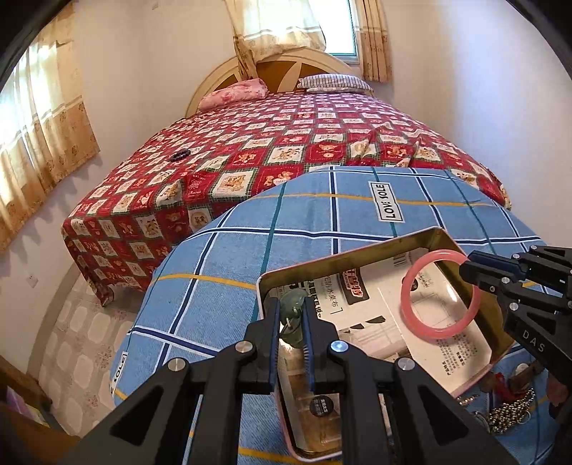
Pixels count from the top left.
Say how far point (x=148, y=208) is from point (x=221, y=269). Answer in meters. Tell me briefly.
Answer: Going straight from point (x=148, y=208) to point (x=221, y=269) covers 0.373 meters.
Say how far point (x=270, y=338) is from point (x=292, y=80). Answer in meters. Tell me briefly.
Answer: Going straight from point (x=270, y=338) to point (x=292, y=80) covers 2.324 meters.
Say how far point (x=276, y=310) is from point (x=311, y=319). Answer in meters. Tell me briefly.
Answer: Going straight from point (x=276, y=310) to point (x=311, y=319) covers 0.017 meters.
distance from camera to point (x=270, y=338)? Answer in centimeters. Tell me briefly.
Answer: Point (x=270, y=338) lies at roughly 7.9 centimeters from the camera.
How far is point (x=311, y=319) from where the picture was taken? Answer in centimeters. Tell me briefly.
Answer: Point (x=311, y=319) lies at roughly 9.2 centimeters from the camera.
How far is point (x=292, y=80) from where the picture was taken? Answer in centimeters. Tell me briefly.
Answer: In camera coordinates, point (x=292, y=80) has a depth of 170.8 centimeters.
